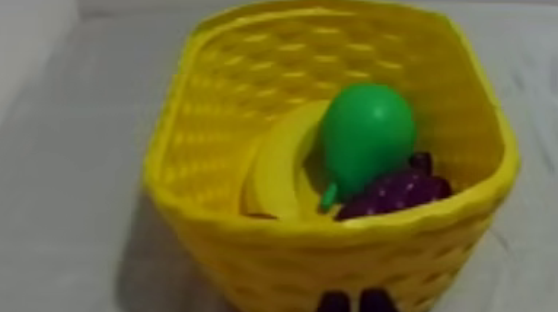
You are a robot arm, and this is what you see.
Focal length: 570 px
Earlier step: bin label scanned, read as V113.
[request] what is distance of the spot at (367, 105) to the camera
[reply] 36.1 cm.
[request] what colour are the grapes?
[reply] dark purple
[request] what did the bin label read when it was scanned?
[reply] The bin label read V113.
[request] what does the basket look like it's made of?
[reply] It looks like moulded plastic with a woven pattern.
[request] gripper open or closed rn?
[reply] The two dark tips at the bottom edge are nearly touching, so it looks closed or almost closed.
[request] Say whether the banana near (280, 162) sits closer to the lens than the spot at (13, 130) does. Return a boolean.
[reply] True
